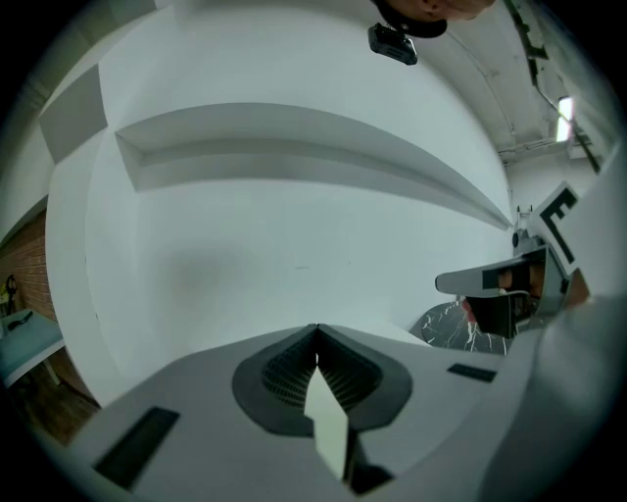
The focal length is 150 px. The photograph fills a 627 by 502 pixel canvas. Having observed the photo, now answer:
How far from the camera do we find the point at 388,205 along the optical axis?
1.861ft

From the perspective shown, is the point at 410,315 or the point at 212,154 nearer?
the point at 212,154

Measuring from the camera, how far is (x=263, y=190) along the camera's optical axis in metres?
0.427

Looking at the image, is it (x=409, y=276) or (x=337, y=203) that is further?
(x=409, y=276)

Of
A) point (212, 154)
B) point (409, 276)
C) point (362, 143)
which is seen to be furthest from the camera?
point (409, 276)

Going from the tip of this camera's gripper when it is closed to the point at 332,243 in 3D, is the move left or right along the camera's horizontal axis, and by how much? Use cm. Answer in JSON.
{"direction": "right", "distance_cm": 5.7}

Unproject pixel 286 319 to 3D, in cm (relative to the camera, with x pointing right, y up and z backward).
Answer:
(-9.3, -22.8, -47.4)

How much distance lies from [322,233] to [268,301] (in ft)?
0.934

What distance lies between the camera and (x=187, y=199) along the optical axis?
36.0 centimetres

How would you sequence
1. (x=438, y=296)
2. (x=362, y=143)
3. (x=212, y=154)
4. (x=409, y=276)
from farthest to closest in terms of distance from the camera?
(x=438, y=296)
(x=409, y=276)
(x=362, y=143)
(x=212, y=154)

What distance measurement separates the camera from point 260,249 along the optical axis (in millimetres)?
437

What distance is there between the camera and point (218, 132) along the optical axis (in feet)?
1.099

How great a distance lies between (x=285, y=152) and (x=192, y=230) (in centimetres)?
38.7

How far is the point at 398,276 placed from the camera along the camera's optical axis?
0.609 meters

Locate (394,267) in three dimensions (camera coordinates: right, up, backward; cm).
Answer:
(35.0, -6.6, -59.6)

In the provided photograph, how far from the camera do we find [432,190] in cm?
66.3

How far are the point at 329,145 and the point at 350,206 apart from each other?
23.8 centimetres

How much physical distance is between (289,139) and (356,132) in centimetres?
22.1

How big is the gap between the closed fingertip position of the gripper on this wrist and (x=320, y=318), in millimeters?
442

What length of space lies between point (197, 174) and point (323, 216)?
0.435 meters

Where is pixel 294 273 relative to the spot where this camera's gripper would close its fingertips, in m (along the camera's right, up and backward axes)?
(-0.071, -0.015, -0.363)

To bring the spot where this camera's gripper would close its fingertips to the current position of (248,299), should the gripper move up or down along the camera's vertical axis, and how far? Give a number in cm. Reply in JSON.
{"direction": "down", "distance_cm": 9.7}

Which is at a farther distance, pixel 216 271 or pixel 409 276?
pixel 409 276

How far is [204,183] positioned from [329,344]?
52.4cm

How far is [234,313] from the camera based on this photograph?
423 millimetres

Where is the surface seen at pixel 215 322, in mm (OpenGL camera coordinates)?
(-322, -229, -405)

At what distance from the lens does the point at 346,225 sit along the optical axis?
0.515 metres
